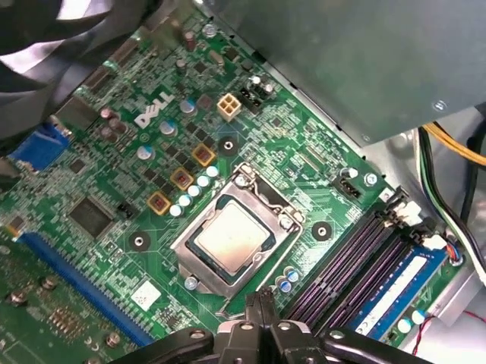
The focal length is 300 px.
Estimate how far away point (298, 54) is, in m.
0.165
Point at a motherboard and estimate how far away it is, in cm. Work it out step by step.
Pixel: (187, 187)
Opposite edges: (124, 334), (325, 124)
Apparent size = √((325 − 124)² + (334 − 124)²) = 291 px
Actual size ≈ 16.6 cm
Distance = focal length × actual size / apparent size = 300 × 16.6 / 291 = 17.1 cm
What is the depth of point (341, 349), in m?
0.097
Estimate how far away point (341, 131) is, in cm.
19.5
